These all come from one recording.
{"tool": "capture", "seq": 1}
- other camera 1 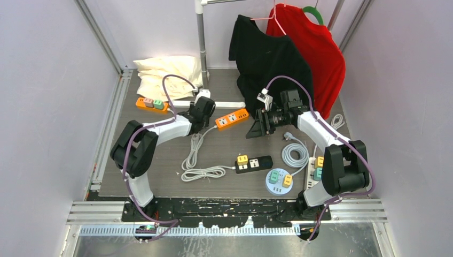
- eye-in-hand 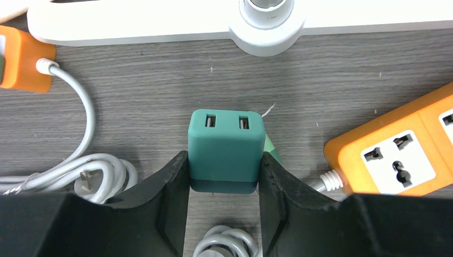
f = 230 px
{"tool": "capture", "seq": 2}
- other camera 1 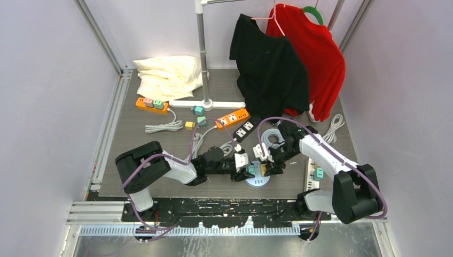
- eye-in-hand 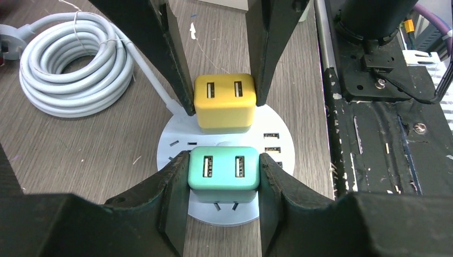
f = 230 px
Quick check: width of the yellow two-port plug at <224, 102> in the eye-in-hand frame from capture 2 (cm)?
To grasp the yellow two-port plug at <224, 102> in the eye-in-hand frame from capture 2, the gripper must open about 3.9 cm.

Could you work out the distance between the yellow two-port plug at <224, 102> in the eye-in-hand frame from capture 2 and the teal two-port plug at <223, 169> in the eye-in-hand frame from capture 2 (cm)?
The distance of the yellow two-port plug at <224, 102> in the eye-in-hand frame from capture 2 from the teal two-port plug at <223, 169> in the eye-in-hand frame from capture 2 is about 4.2 cm.

